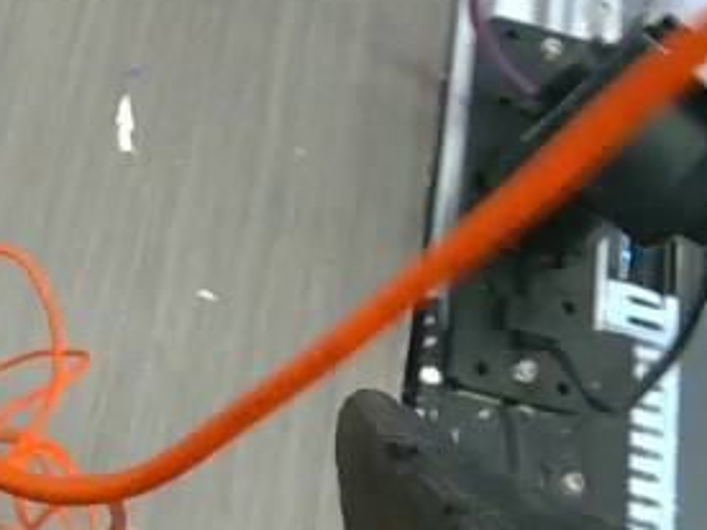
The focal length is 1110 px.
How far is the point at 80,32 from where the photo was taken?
0.524 metres

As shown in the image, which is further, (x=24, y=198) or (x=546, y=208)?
(x=546, y=208)

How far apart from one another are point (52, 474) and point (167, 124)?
0.176 meters

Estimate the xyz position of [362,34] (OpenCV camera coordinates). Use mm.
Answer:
(2, -118, 581)

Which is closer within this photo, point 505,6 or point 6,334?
point 6,334

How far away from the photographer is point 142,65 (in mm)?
530

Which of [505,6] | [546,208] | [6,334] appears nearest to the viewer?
[6,334]

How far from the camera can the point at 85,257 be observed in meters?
0.489

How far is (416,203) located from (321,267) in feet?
0.203

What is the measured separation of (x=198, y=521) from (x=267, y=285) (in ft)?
0.372

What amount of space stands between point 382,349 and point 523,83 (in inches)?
6.21

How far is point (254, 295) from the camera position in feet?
1.682

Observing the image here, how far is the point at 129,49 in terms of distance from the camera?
1.740ft

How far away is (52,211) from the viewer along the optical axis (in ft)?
1.607

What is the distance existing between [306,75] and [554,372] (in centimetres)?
18.5

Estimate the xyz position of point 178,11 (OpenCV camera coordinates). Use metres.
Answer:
(-0.088, -0.126, 0.547)

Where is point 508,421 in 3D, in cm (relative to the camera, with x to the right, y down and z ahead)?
(6.8, 7.2, 53.3)

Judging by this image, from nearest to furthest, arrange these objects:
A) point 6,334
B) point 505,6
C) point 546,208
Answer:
point 6,334 → point 546,208 → point 505,6

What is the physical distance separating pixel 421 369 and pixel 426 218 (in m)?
0.077

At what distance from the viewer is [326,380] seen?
0.513 meters

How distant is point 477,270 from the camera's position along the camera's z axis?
1.800ft

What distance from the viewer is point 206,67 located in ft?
1.778
